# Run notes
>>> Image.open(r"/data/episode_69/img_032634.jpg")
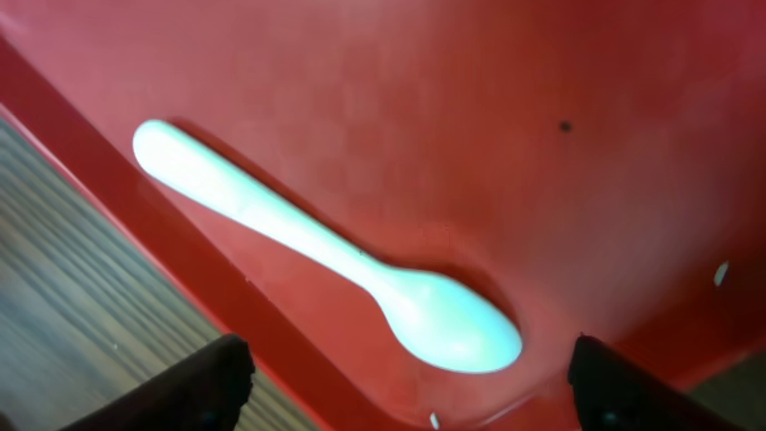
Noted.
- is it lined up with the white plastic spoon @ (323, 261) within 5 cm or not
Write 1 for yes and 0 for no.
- 1
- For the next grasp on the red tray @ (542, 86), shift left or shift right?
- right
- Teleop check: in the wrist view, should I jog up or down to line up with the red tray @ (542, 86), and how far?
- up 5.0 cm
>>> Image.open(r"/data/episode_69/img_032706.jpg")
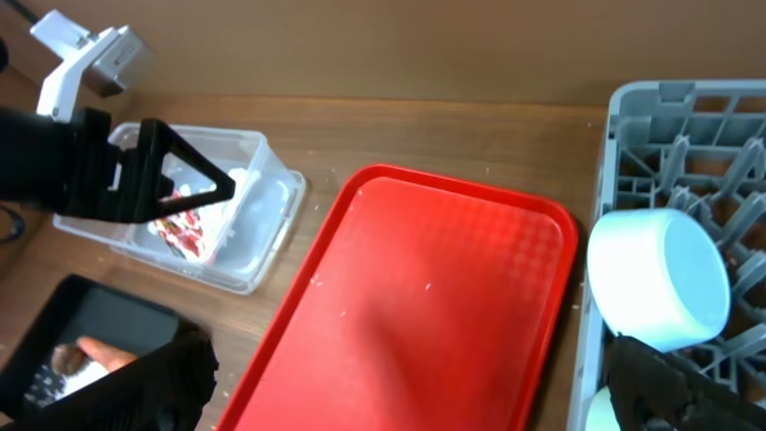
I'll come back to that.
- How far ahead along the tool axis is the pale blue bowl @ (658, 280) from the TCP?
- 16.9 cm
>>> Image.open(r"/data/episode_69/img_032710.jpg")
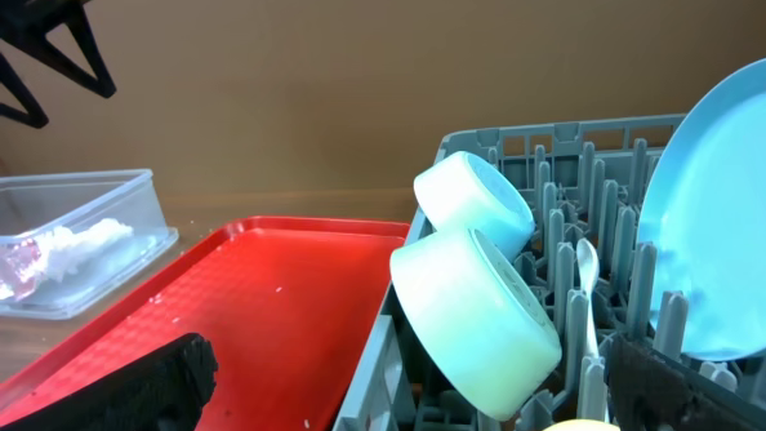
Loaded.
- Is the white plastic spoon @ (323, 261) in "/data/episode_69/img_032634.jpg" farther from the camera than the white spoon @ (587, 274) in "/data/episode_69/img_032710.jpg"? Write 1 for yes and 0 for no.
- 0
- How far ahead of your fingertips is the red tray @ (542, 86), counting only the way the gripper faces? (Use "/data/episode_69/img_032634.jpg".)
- 5.7 cm
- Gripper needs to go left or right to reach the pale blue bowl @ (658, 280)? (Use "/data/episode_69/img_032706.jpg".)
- right
